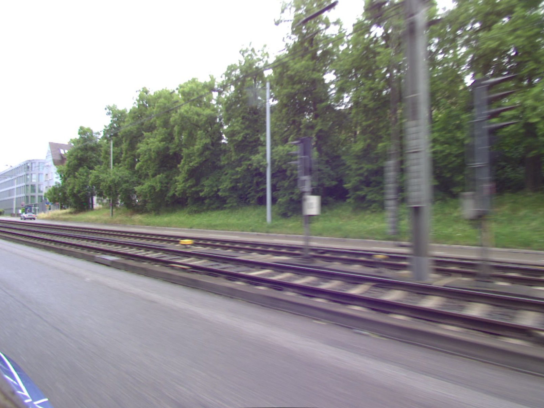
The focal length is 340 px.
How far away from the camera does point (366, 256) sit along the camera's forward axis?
10488 millimetres

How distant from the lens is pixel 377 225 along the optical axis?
19.7m

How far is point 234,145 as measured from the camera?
3124 centimetres

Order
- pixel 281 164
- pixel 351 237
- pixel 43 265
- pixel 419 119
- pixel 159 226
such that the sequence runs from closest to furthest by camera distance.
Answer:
pixel 419 119 < pixel 43 265 < pixel 351 237 < pixel 281 164 < pixel 159 226

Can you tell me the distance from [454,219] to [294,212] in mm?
11189

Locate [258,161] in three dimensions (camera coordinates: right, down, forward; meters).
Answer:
(-1.04, -3.25, 26.53)

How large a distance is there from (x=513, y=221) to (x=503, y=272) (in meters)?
10.4

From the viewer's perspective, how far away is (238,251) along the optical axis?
1233 cm

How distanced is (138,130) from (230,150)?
705 inches

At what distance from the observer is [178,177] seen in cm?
3876

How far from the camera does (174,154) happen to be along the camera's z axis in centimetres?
4162

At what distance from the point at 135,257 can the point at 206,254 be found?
2269 millimetres

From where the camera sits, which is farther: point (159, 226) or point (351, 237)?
point (159, 226)

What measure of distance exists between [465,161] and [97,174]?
4633cm

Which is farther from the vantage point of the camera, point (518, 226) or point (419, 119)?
point (518, 226)

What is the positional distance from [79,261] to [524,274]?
38.0 ft

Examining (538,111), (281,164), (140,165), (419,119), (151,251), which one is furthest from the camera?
(140,165)

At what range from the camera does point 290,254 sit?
10.7 meters

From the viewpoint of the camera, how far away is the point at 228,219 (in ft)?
98.2

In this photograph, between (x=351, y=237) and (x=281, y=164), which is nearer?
(x=351, y=237)

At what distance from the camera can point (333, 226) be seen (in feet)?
69.4

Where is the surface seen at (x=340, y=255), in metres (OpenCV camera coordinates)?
(2.25, 1.64, 11.09)

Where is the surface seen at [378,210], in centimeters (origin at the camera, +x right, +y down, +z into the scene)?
(700, 46, 2205)
